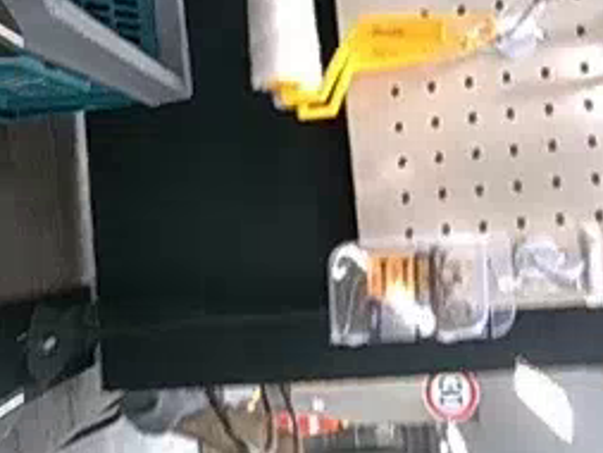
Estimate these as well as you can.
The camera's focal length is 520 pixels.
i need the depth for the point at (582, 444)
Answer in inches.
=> 114.5 in
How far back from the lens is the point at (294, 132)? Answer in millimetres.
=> 483 mm
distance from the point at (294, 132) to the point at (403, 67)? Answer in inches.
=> 4.5 in
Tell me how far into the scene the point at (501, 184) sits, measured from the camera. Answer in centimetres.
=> 42.7 cm
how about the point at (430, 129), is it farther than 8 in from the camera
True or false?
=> true
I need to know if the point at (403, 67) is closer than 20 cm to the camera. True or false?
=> false
